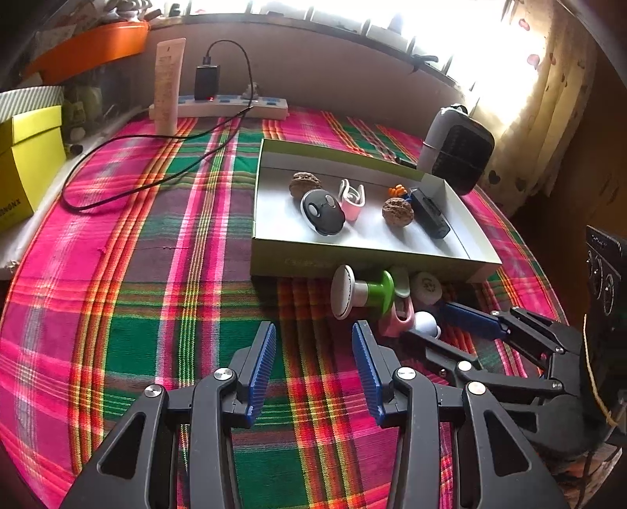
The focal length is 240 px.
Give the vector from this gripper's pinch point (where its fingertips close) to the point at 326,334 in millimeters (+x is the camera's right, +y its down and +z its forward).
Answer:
(8, 8, 16)

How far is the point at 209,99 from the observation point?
32.3 centimetres

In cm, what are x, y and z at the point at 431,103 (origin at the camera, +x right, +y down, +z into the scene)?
(34.1, -47.0, 52.2)

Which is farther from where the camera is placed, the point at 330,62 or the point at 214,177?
the point at 330,62

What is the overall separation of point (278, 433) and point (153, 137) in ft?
1.118

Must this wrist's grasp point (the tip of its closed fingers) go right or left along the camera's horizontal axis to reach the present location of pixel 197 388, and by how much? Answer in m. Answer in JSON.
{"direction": "left", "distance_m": 0.039}

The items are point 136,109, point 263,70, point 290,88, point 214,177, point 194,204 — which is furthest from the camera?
point 290,88

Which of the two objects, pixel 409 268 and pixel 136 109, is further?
pixel 136 109

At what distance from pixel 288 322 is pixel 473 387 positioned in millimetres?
109

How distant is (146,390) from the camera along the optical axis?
61mm

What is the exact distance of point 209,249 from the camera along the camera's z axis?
6.42 inches

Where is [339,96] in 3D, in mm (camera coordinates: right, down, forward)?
(63, -416, 488)

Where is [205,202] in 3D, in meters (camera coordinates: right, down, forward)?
(-0.096, -0.056, 0.194)

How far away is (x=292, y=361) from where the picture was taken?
13.1 cm

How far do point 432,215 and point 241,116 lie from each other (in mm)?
335

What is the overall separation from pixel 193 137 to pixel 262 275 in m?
0.246

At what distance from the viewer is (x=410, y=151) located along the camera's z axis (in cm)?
43.7

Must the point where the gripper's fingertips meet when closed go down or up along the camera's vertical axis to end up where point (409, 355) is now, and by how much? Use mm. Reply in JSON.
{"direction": "down", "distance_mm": 27}

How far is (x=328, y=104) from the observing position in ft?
1.637

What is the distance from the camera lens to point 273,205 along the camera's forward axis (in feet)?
0.676

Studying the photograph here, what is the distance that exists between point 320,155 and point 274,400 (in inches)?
9.09

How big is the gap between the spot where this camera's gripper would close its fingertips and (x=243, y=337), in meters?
0.041

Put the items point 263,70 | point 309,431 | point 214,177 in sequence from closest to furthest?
1. point 309,431
2. point 214,177
3. point 263,70

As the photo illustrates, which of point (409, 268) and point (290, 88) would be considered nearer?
point (409, 268)

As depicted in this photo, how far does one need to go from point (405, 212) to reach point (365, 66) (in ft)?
1.601

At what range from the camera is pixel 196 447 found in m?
0.043

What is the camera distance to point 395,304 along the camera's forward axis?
0.494 ft
